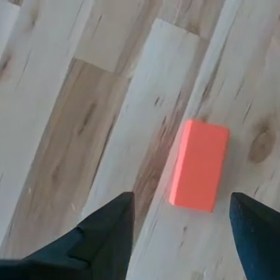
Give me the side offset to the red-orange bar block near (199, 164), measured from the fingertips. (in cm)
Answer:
1.5 right
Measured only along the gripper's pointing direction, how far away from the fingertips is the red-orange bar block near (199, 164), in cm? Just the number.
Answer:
8.2
